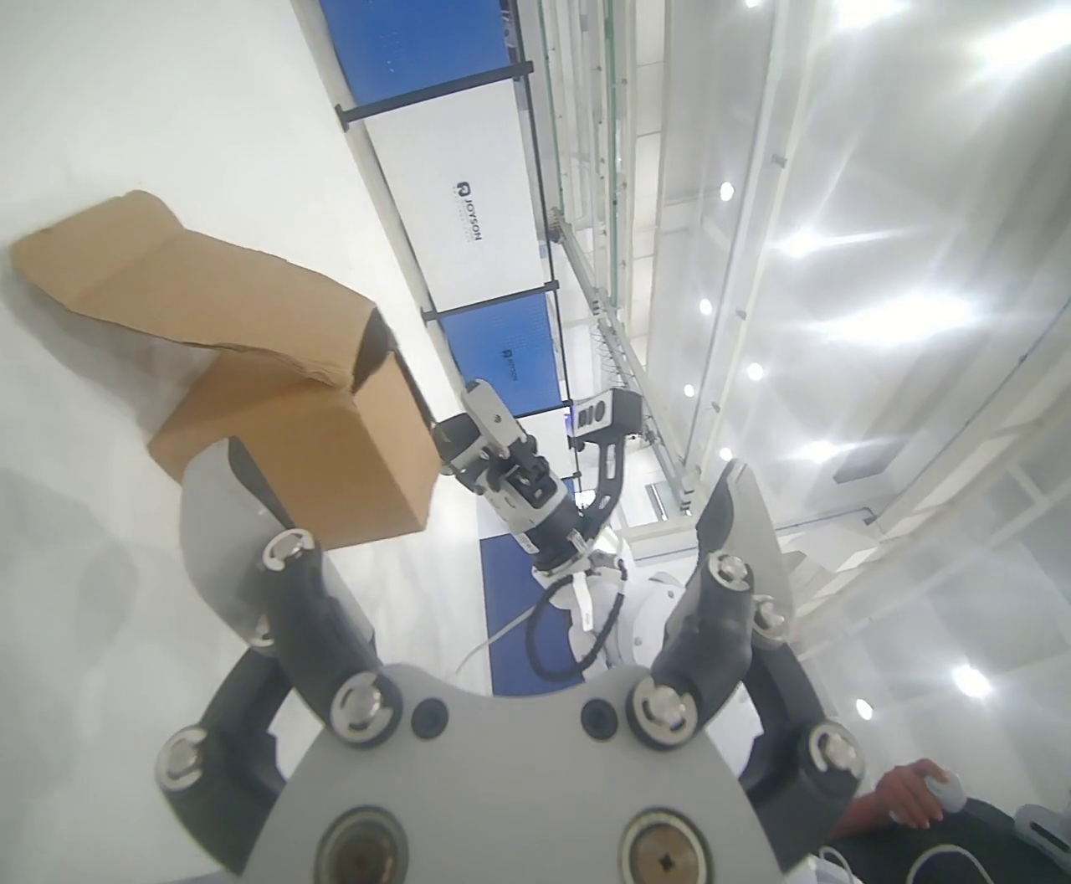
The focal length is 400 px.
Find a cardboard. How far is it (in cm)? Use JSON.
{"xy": [310, 378], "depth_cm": 14.6}
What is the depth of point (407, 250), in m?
3.031
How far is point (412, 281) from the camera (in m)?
3.145
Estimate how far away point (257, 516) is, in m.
0.087
